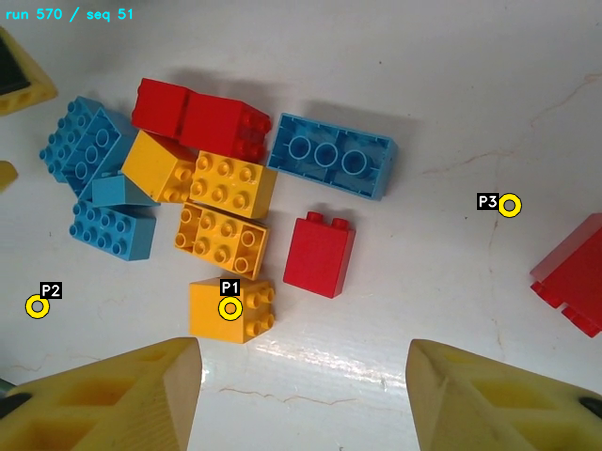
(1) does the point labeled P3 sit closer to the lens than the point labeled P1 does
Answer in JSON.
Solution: {"result": true}
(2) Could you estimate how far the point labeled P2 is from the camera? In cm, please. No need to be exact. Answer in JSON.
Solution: {"result_cm": 33}
